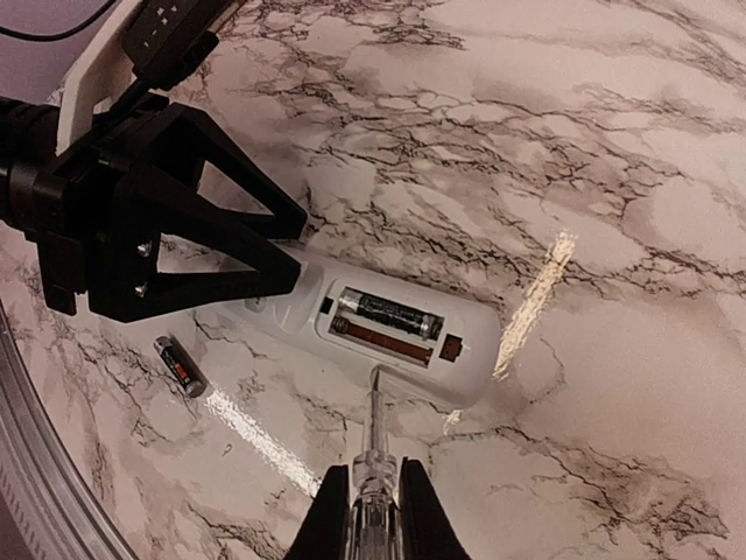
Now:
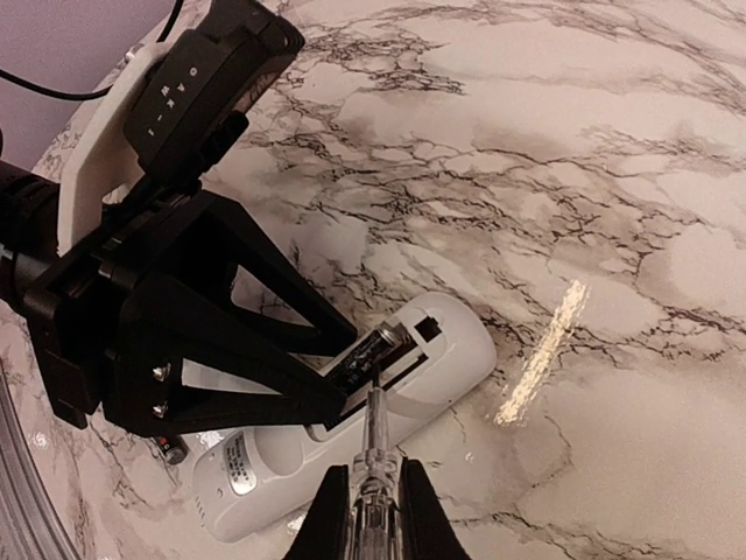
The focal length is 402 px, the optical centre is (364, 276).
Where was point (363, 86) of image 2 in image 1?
[367, 39]
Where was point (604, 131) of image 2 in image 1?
[594, 88]
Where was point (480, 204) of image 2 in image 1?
[480, 150]
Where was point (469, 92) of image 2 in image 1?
[469, 48]
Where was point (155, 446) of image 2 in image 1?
[174, 382]
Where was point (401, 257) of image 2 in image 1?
[408, 195]
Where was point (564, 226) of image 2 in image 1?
[556, 172]
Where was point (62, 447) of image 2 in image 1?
[76, 395]
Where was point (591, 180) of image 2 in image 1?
[582, 132]
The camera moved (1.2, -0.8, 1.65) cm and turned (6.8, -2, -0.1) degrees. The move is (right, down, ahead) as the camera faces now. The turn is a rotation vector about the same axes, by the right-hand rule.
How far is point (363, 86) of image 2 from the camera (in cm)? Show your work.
Same point in image 1: (367, 39)
Lens distortion: too large to triangulate
Depth ≈ 24.7 cm
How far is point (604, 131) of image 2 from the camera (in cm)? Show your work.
Same point in image 1: (594, 88)
Lens distortion: too large to triangulate
Depth ≈ 17.8 cm
